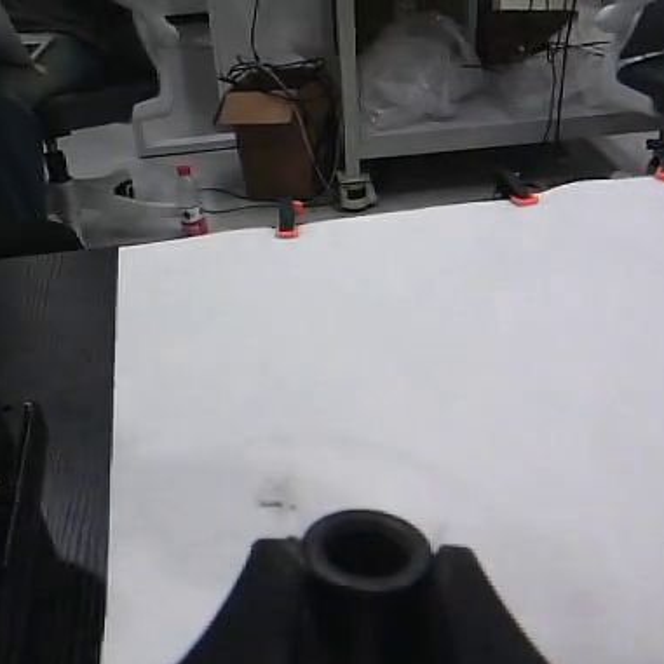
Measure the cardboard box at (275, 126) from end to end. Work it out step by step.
True size ≈ 29.5 cm
Opposite edges: (275, 84), (275, 199)
Apparent size = 199 − 84 = 115 px
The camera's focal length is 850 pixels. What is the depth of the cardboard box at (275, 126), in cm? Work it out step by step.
Distance from the camera = focal length × true size ÷ apparent size = 850 × 29.5 ÷ 115 = 218.0 cm
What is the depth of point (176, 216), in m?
2.22
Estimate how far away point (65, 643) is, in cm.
35.1
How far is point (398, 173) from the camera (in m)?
2.48
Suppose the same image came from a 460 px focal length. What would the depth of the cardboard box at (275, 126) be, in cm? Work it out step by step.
Distance from the camera = focal length × true size ÷ apparent size = 460 × 29.5 ÷ 115 = 118.0 cm
